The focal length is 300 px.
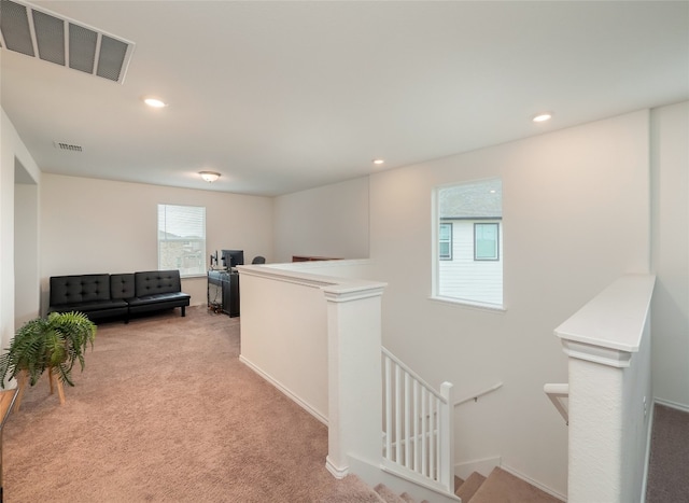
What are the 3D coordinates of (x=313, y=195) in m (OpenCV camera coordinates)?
(-0.65, -1.18, 6.27)

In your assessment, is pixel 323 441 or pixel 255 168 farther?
pixel 255 168

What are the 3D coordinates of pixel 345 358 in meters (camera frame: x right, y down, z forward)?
(0.00, 0.62, 1.74)

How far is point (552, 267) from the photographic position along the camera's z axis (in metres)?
3.12

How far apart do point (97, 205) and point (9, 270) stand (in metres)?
3.21

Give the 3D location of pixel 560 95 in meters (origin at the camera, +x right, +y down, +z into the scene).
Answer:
(1.68, -1.22, 2.32)

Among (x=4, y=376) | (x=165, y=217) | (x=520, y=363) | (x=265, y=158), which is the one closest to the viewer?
(x=4, y=376)

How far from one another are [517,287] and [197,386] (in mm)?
3496

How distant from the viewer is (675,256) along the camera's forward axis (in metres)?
2.52

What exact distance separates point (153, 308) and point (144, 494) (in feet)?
13.7

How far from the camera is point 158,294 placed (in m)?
5.55

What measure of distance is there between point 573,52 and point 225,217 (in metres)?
6.42

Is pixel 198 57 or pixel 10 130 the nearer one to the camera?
pixel 198 57

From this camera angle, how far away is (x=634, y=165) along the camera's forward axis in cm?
263

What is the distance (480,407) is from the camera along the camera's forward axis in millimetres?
3592

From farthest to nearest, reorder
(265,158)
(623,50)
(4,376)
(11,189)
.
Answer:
(265,158) → (11,189) → (4,376) → (623,50)

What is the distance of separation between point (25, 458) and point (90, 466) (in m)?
0.45

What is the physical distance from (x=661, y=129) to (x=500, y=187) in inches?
54.0

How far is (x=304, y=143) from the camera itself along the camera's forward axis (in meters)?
3.46

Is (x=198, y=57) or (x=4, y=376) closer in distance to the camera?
(x=198, y=57)

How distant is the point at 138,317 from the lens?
533 centimetres

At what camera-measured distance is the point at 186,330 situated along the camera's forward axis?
4.63 m

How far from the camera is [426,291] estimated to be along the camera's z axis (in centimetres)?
421
